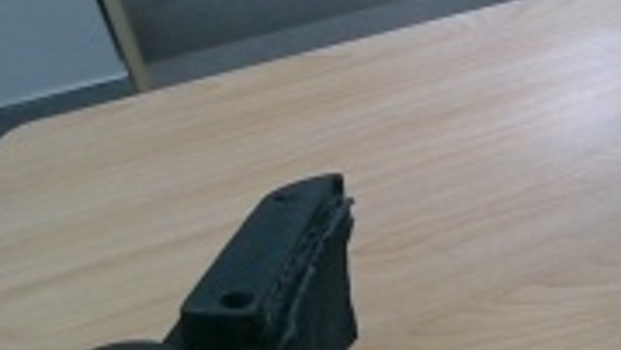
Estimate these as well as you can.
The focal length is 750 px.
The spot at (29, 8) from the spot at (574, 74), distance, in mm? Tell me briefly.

Close to 1147 millimeters.

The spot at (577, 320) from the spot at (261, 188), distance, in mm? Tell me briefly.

Close to 177 millimeters.

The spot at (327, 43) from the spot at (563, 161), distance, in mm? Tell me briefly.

Close to 1252 millimeters.

